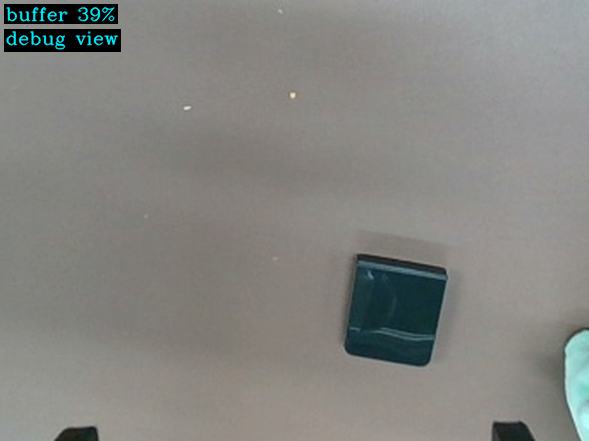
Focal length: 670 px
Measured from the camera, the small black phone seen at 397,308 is 52.6 cm away.
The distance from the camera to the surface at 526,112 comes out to 46.5 cm.
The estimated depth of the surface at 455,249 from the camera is 50.9 cm.
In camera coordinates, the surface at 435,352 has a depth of 54.2 cm.
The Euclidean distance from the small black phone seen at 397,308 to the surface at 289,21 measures 23.5 cm.
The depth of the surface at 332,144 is 50.0 cm.
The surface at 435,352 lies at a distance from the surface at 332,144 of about 19.1 cm.
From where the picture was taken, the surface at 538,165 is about 47.6 cm away.
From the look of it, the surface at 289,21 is 47.5 cm from the camera.
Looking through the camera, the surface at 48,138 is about 54.1 cm away.
